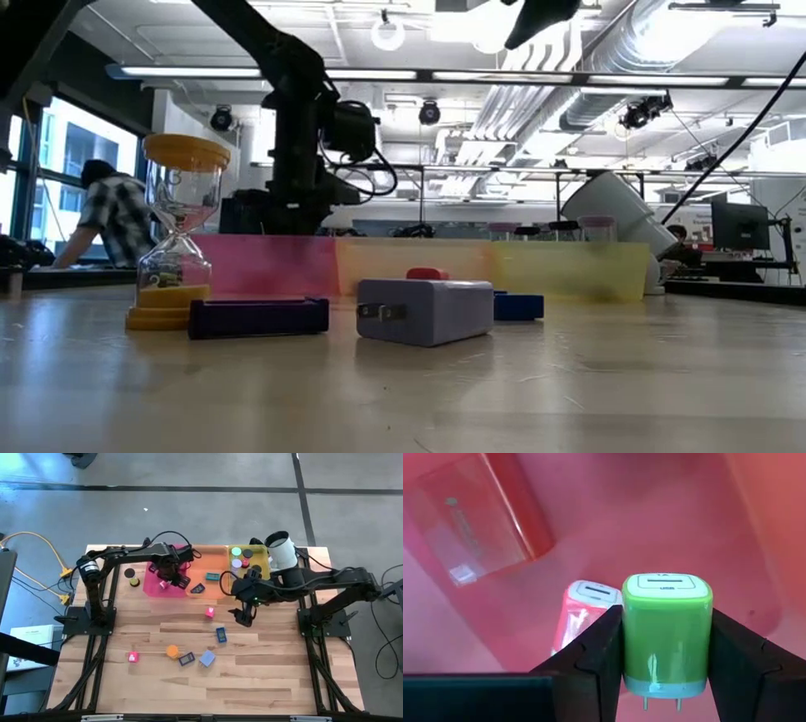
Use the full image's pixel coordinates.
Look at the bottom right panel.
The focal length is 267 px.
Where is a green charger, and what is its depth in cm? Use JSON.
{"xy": [666, 632], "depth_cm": 7.9}
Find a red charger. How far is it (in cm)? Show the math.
Location: (473, 504)
Edges: (413, 518), (520, 467)
Span in the image = sqrt((520 - 413)^2 + (518 - 467)^2) = 119 px
True span ≈ 4.7 cm
Depth = focal length * true span / span in the image = 267 * 4.7 / 119 = 10.5 cm
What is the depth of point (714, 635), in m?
0.09
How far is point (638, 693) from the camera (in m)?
0.09
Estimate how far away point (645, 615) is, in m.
0.08
